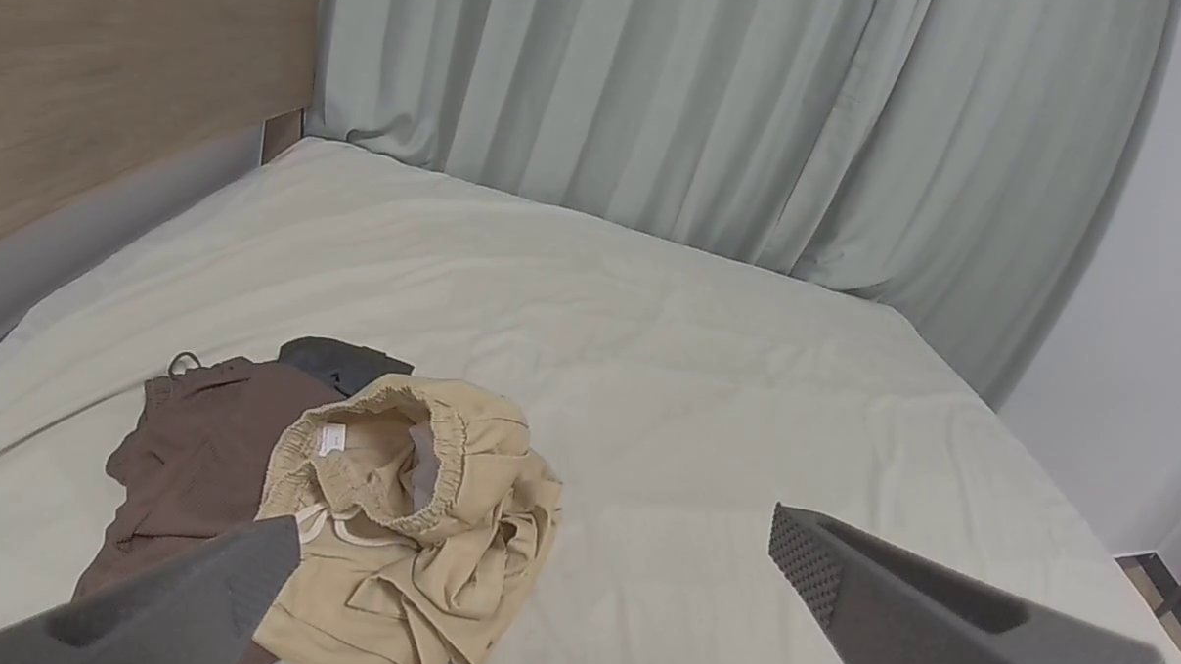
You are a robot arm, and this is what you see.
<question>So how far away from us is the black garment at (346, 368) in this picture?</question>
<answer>20.5 in</answer>
